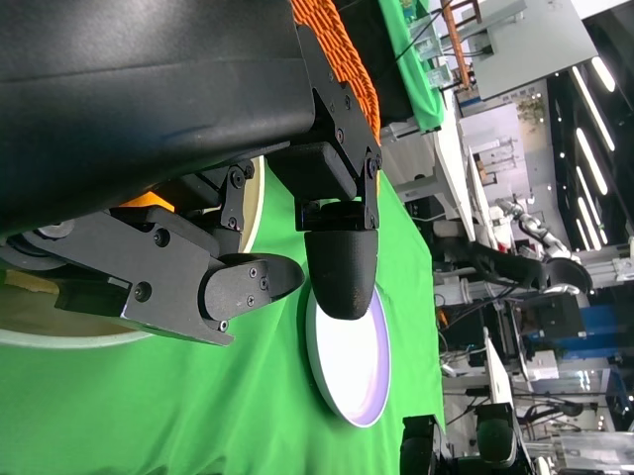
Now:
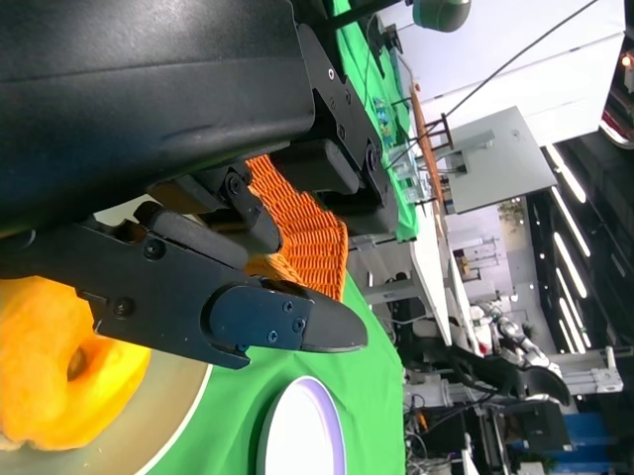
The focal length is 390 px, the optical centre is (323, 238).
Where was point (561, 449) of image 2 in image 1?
[575, 336]
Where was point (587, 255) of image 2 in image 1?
[612, 149]
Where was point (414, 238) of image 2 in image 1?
[438, 128]
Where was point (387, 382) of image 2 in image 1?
[419, 271]
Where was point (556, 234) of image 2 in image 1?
[578, 129]
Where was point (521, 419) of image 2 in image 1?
[538, 311]
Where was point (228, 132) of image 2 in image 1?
on the gripper
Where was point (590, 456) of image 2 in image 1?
[599, 344]
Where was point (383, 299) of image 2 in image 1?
[405, 198]
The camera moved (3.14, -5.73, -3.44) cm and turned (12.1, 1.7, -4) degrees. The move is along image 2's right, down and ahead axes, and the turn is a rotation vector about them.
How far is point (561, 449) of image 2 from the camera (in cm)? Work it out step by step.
Match in image 1: (575, 336)
Lens distortion: small
Corrected for the turn = (575, 336) rotated by (-12.1, -1.7, 4) degrees = (569, 446)
Parallax in x = 569 - 561 = 8 px, too small to triangulate
Depth by eye: about 308.2 cm
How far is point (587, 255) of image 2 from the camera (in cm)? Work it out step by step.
Match in image 1: (612, 149)
Lens distortion: small
Corrected for the turn = (612, 149) rotated by (-12.1, -1.7, 4) degrees = (592, 253)
Parallax in x = 592 - 587 = 5 px, too small to triangulate
Depth by eye: about 540.7 cm
